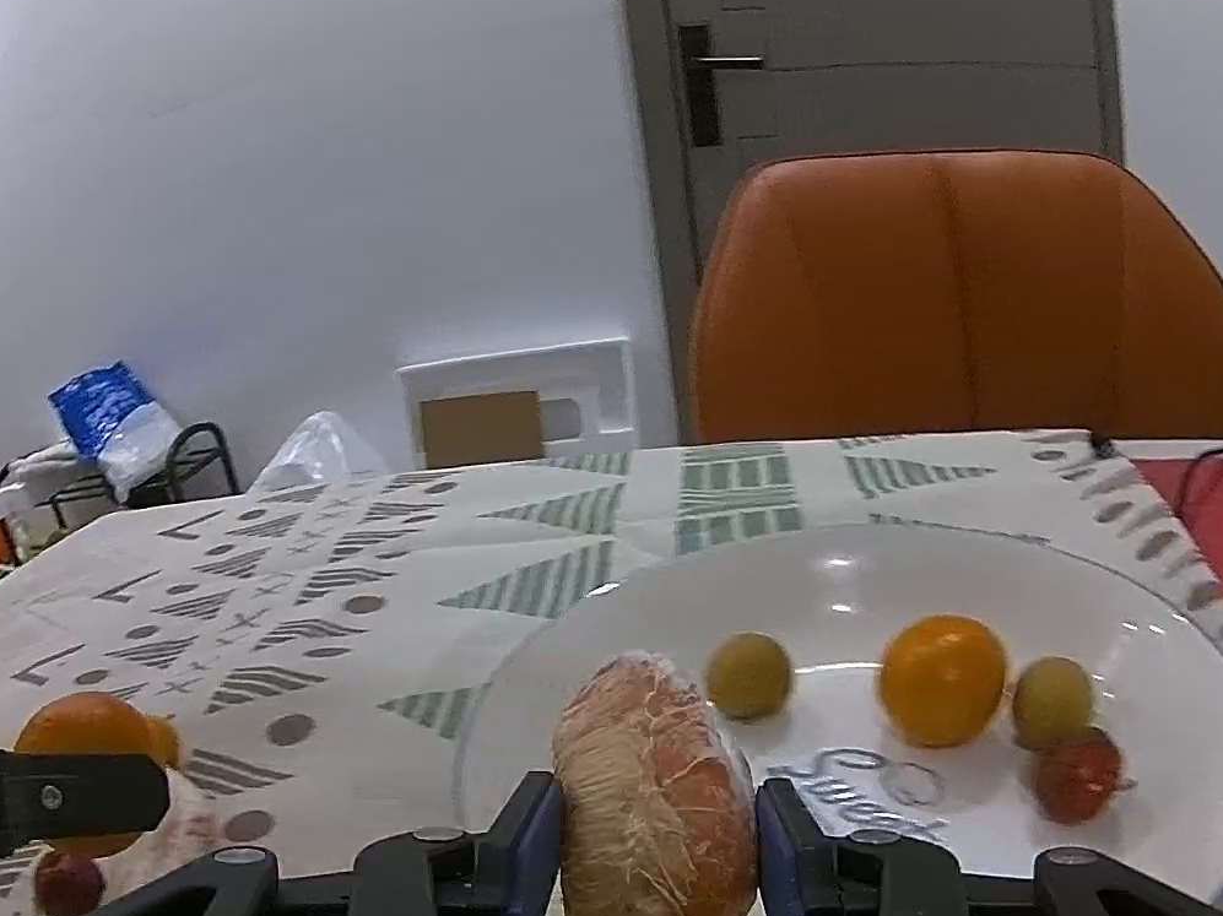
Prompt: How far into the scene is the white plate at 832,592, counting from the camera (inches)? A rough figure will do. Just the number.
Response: 12

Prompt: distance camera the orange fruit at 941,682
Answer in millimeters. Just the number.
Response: 245

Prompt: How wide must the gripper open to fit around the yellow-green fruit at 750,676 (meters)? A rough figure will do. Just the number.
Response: 0.03

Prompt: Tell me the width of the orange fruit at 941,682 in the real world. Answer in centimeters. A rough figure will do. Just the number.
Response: 4

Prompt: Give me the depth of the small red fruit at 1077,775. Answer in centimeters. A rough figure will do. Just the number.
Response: 21

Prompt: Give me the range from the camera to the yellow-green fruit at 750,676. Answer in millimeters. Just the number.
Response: 273

